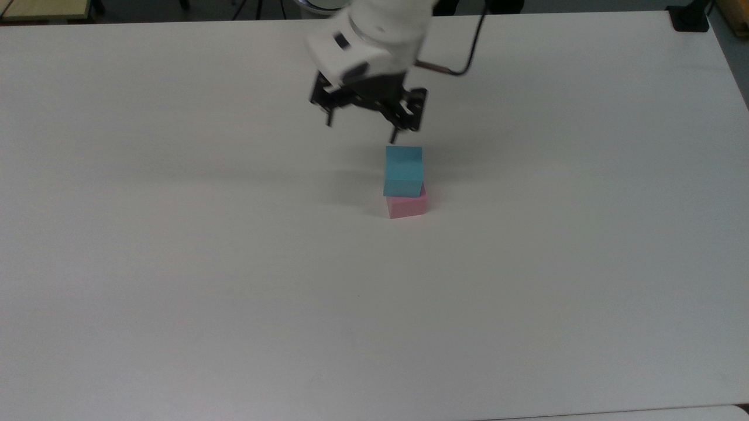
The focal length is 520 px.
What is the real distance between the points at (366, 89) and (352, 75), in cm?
6.0
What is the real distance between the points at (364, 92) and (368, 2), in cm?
12.8
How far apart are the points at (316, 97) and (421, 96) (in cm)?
13.6
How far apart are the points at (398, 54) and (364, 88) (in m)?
0.073
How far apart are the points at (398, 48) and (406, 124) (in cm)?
16.6
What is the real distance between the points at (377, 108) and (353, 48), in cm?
13.4
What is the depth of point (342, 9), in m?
0.552
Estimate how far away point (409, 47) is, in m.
0.548
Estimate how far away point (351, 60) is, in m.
0.533
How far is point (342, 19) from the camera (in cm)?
54.7
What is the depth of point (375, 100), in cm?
65.2
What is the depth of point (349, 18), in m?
0.542
